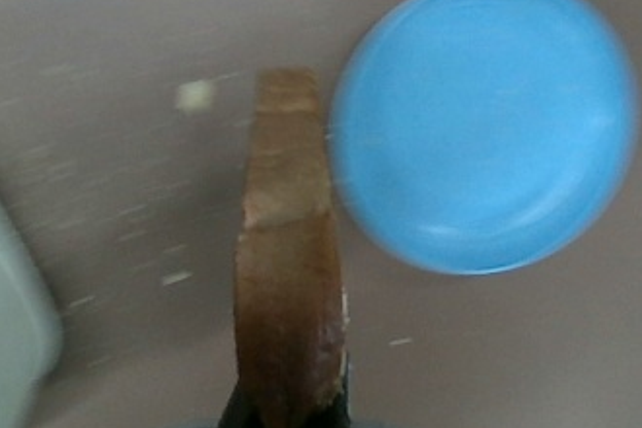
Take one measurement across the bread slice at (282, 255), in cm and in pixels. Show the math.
Real size ~ 1.8 cm
Opposite edges: (236, 255), (337, 255)
Size in pixels = 337 - 236 = 101 px
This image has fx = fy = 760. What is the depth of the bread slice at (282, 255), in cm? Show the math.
Depth = focal length * real size / size in pixels = 760 * 1.8 / 101 = 13.5 cm
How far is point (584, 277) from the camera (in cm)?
55.1
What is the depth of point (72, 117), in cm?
46.7
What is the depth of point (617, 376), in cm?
57.2
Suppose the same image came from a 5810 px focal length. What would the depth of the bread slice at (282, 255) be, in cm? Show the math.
Depth = focal length * real size / size in pixels = 5810 * 1.8 / 101 = 103.5 cm
